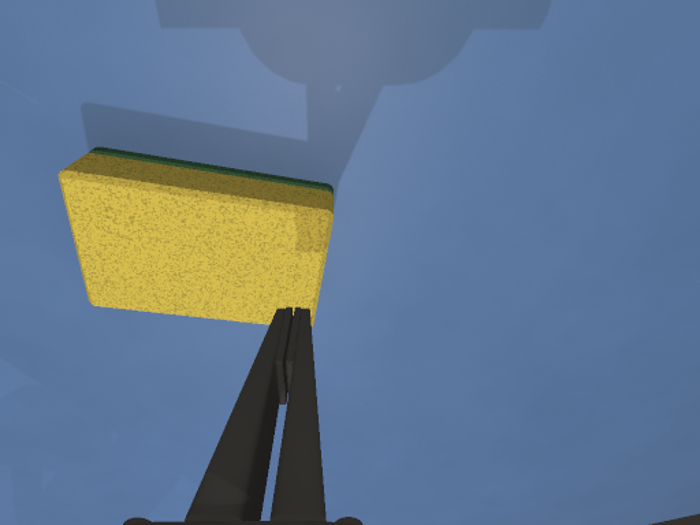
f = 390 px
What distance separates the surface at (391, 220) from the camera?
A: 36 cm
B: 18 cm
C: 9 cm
B
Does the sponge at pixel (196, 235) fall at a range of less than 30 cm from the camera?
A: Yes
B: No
A
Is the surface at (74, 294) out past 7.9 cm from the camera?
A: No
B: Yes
B
